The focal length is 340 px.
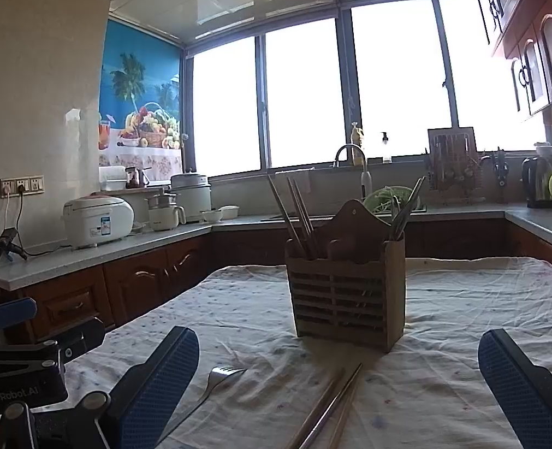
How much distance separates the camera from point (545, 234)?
2.233 feet

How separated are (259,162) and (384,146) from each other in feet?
3.025

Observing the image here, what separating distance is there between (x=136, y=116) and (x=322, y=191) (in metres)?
1.402

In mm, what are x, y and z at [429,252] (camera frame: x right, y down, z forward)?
(647, 120, 1318)

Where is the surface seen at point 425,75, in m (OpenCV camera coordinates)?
(0.937, -0.992, 1.882)

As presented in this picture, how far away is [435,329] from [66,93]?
1.956m

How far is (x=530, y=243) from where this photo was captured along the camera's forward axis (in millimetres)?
818

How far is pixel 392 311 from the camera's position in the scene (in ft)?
1.260

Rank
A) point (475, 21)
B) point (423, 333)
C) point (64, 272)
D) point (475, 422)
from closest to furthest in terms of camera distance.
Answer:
point (475, 422), point (423, 333), point (64, 272), point (475, 21)

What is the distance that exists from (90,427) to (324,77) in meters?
2.411

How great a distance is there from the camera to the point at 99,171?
5.752ft

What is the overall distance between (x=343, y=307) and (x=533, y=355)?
245 millimetres

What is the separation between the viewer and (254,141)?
245.2 cm

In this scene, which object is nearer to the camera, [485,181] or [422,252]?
[422,252]

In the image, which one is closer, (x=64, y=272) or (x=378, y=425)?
(x=378, y=425)

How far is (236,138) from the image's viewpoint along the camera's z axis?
252.0 cm

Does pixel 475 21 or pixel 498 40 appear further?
pixel 475 21

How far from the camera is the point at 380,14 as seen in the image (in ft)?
6.397

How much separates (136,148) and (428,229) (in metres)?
1.902

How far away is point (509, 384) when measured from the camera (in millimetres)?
72

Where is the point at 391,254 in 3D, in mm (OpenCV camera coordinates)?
(134, 36, 375)

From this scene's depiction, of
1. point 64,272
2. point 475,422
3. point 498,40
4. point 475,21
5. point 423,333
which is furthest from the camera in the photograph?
point 475,21

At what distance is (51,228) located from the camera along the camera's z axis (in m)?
1.418
